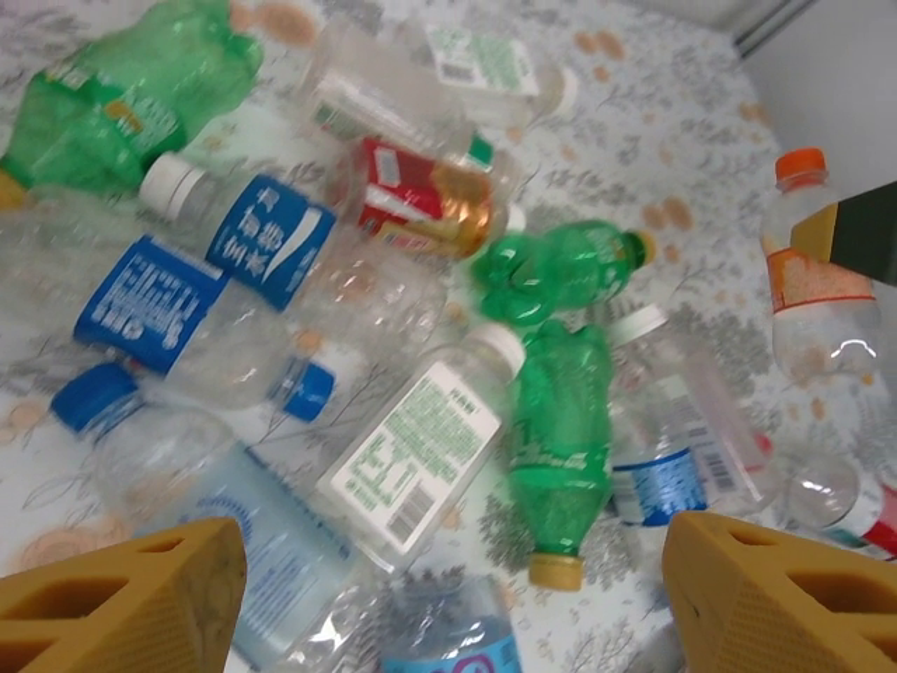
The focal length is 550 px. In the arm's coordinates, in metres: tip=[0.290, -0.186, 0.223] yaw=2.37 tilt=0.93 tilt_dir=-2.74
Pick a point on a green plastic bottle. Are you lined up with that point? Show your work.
Green plastic bottle: at (135, 94)
Spot straight below the gripper: (274, 556)
Error right in the picture ≈ -0.090 m
Error up in the picture ≈ 0.207 m
Picture right, in the arm's axes = (cos(yaw), sin(yaw)) = (cos(2.37), sin(2.37)) = (-0.717, 0.697)
Picture up, in the arm's axes = (-sin(yaw), cos(yaw)) = (-0.697, -0.717)
Move = error right × picture right + error up × picture up = -0.090 × (-0.717, 0.697) + 0.207 × (-0.697, -0.717) = (-0.080, -0.211) m
Goal = tip + move = (0.290, -0.186) + (-0.080, -0.211) = (0.210, -0.397) m
Distance to move = √((-0.080)² + (-0.211)²) = 0.226 m
Lined up (within 0.02 m)? 0.226 ≥ 0.02, so no
